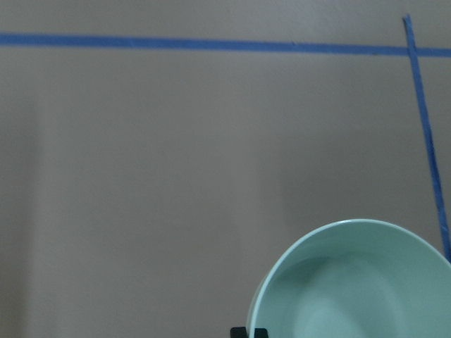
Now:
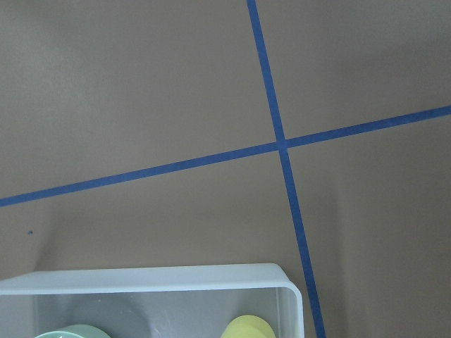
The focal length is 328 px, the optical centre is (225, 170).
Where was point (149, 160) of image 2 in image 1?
out of view
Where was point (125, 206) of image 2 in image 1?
out of view
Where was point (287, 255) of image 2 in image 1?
out of view
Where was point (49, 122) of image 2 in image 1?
out of view
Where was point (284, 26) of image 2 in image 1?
out of view
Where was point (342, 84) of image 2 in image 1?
out of view
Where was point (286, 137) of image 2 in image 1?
out of view
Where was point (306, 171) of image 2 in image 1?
out of view
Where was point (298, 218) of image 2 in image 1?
out of view
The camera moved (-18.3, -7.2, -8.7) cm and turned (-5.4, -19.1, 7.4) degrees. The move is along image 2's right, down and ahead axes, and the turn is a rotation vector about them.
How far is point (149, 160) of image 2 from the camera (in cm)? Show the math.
Match in image 1: out of view, so can't triangulate
Estimated depth: about 38.8 cm
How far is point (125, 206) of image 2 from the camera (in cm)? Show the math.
Match in image 1: out of view, so can't triangulate
Estimated depth: about 38.9 cm
